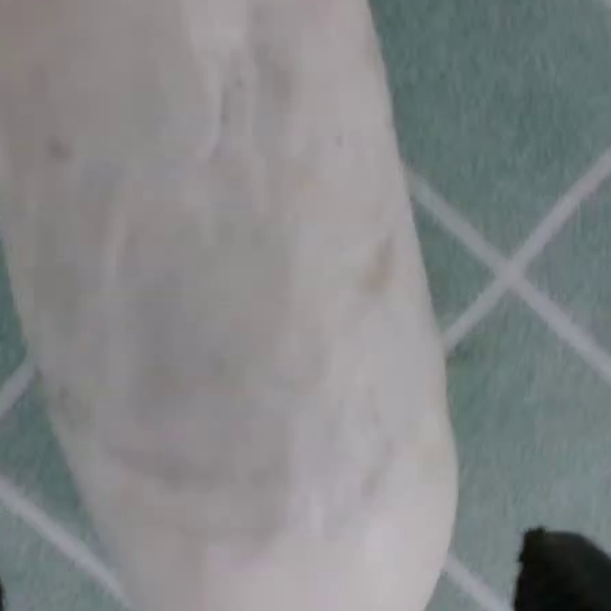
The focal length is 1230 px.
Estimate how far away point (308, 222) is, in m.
0.139
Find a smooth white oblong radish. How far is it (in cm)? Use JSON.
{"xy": [178, 83], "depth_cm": 13.6}
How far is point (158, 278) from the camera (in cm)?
14.2
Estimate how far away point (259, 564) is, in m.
0.158
